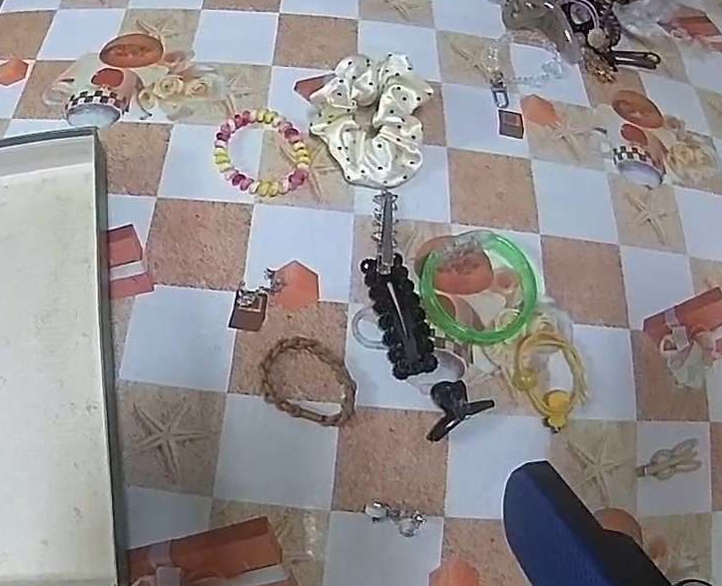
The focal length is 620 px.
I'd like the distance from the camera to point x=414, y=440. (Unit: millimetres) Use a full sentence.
From the lens, point x=414, y=440 is about 360 millimetres away.

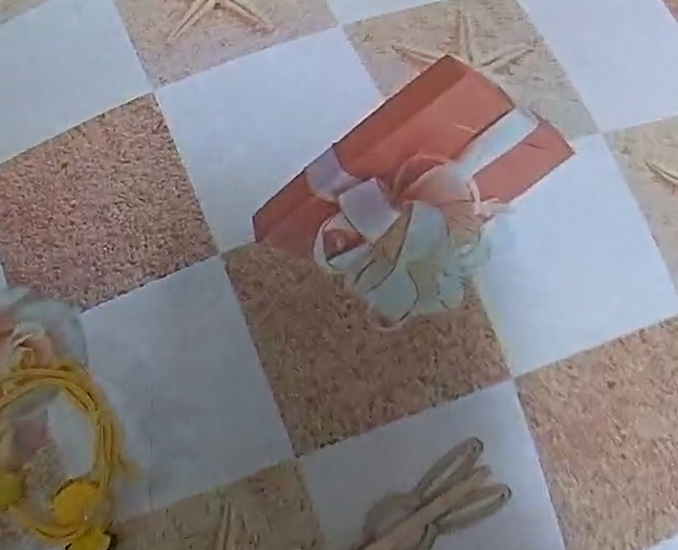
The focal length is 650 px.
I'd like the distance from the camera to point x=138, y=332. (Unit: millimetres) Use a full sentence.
From the lens, point x=138, y=332 is about 187 millimetres away.

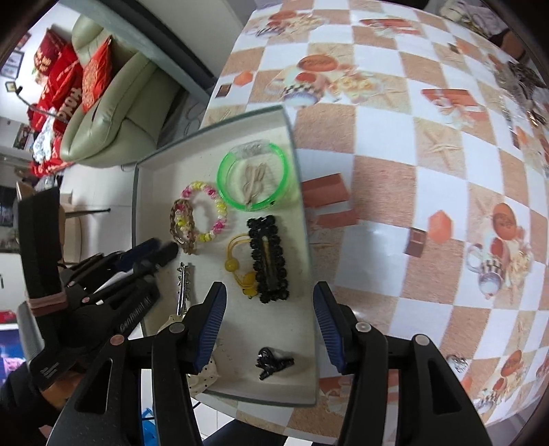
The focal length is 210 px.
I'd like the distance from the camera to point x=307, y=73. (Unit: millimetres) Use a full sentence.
From the lens, point x=307, y=73 is about 211 millimetres away.

